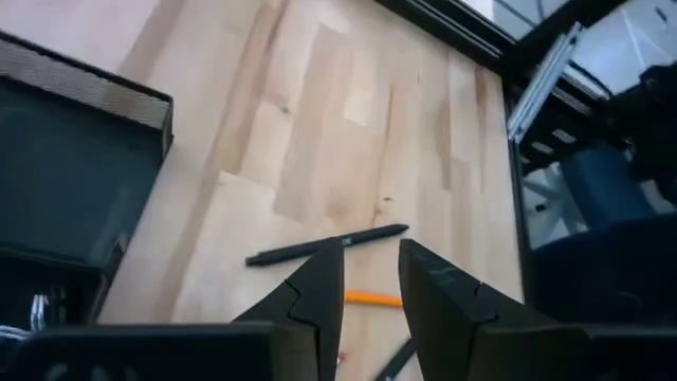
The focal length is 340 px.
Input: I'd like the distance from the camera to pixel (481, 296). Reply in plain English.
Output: Roughly 6.7 cm.
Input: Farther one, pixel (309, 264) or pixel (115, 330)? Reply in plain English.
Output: Pixel (309, 264) is the farther one.
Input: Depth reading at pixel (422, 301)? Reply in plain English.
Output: Maybe 8.2 cm.
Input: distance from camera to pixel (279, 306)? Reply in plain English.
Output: Estimated at 6.3 cm.
